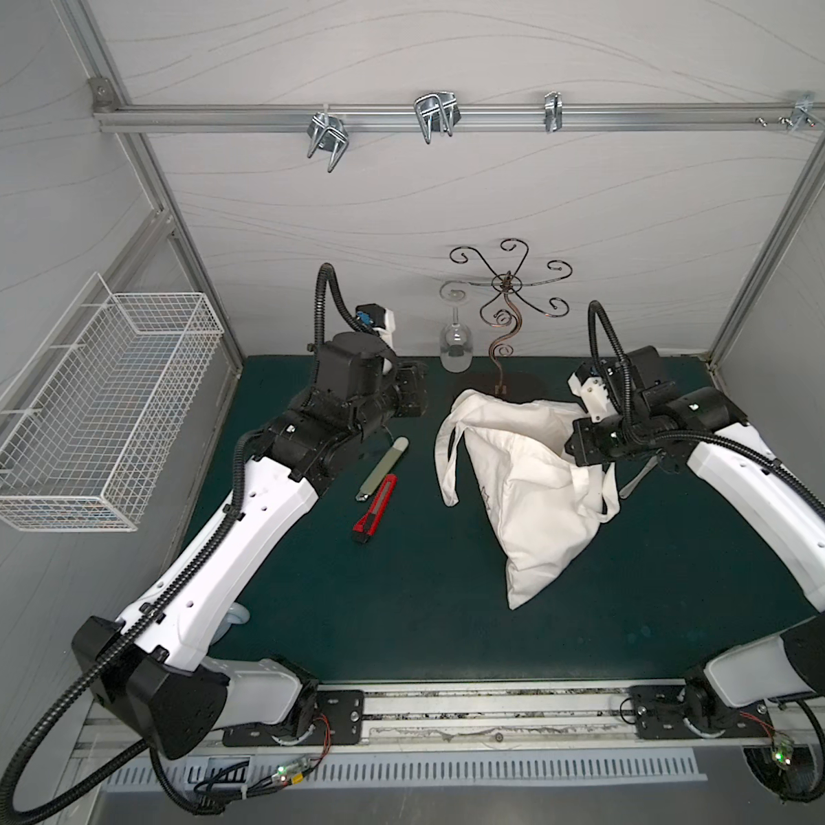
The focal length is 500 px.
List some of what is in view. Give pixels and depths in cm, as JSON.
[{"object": "clear wine glass", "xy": [454, 343], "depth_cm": 96.7}, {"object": "copper wire glass stand", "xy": [505, 304], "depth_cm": 95.6}]
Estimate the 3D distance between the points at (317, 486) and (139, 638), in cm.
17.8
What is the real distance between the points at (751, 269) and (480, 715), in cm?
102.1
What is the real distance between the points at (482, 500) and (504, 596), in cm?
17.4
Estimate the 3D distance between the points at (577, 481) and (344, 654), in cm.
49.7
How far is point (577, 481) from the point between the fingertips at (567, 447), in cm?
8.7
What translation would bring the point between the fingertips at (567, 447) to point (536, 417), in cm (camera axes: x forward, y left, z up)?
7.1, 3.8, 4.6
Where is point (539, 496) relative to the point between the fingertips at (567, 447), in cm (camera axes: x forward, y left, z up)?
4.5, 3.8, -8.6
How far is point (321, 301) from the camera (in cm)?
50.4
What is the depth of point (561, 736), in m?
0.74
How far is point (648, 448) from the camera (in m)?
0.59
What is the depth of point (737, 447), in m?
0.50
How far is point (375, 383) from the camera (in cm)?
53.0
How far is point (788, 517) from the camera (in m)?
0.46
